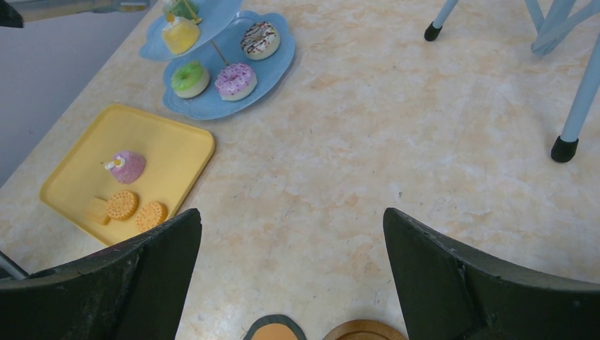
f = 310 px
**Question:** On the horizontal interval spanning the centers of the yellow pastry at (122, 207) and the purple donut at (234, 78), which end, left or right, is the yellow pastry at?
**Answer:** Left.

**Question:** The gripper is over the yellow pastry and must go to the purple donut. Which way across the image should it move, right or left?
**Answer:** Right.

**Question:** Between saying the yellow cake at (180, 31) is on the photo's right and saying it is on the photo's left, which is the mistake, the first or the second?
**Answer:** The first.

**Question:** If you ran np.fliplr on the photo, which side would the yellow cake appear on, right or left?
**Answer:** Right.

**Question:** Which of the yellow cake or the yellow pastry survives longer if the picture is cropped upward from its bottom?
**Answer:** The yellow cake.

